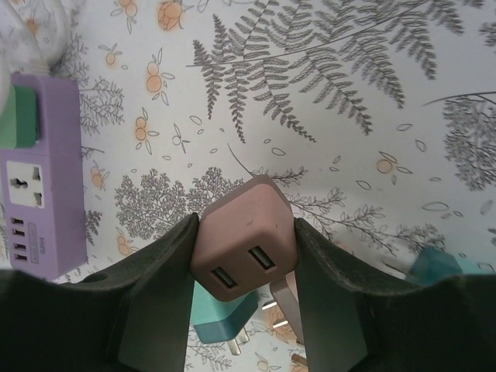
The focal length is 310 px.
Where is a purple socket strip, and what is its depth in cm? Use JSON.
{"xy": [43, 210], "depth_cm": 23.1}
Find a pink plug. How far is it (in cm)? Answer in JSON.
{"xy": [244, 263], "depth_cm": 11.6}
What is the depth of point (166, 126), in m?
0.21
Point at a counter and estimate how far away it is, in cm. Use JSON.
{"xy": [349, 155], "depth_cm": 16.6}
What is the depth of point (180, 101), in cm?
20.2
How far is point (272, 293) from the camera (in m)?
0.17
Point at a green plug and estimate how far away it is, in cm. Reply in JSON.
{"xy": [19, 116], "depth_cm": 19.7}
